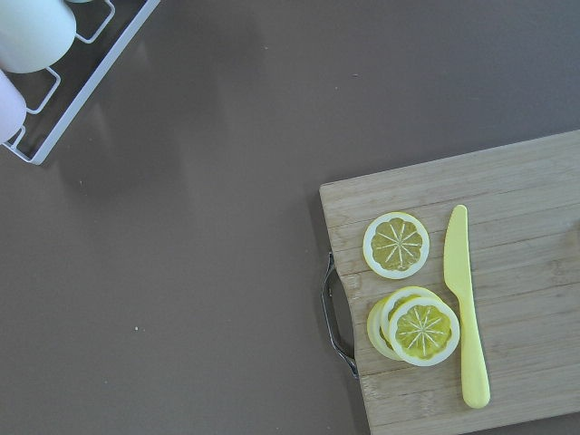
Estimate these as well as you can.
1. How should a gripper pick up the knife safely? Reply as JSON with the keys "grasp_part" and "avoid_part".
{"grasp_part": "handle", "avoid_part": "blade"}
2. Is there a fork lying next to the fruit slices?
No, there is no fork next to the fruit slices.
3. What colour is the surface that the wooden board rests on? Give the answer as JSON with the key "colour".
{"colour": "grey"}
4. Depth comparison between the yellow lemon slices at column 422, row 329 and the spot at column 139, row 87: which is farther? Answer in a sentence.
Of the yellow lemon slices at column 422, row 329 and the spot at column 139, row 87, the more remote from the camera is the spot at column 139, row 87.
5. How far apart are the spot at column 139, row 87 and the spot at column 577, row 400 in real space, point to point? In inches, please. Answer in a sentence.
distance from the spot at column 139, row 87 to the spot at column 577, row 400 is roughly 19.3 in
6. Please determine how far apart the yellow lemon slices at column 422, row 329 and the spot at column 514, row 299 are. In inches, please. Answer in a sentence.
From the yellow lemon slices at column 422, row 329 to the spot at column 514, row 299 it is 3.4 in.
